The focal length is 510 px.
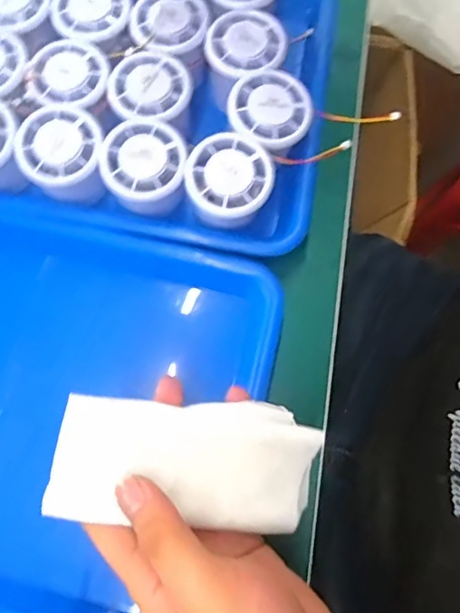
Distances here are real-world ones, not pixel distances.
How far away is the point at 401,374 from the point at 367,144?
0.48 m

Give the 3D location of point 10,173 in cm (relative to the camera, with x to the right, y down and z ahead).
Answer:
(-14.5, -8.8, 32.8)

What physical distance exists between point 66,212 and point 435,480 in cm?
31.4

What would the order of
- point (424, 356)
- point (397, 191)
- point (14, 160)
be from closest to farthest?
point (14, 160) < point (424, 356) < point (397, 191)

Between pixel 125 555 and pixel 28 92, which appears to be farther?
pixel 28 92

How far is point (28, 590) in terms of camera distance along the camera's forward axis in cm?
31.1

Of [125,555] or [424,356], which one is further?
[424,356]

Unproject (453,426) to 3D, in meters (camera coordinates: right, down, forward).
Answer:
(0.154, 0.083, 0.360)

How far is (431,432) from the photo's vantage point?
374mm

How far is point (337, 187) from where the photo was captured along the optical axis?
42.8 centimetres

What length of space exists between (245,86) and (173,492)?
0.850 feet

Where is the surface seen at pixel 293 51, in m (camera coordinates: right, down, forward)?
(0.054, -0.219, 0.433)

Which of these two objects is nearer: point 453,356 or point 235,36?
point 235,36

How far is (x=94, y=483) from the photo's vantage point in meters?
0.24

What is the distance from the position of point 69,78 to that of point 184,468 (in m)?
0.27

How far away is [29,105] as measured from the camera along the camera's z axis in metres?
0.34

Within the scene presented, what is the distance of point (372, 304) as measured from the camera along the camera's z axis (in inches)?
19.53

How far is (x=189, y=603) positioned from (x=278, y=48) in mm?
343

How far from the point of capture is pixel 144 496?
9.21 inches

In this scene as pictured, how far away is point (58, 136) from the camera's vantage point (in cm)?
32.9

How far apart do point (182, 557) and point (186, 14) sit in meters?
0.35

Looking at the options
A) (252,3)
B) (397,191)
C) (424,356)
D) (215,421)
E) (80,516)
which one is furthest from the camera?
(397,191)

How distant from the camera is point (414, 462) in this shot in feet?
1.23
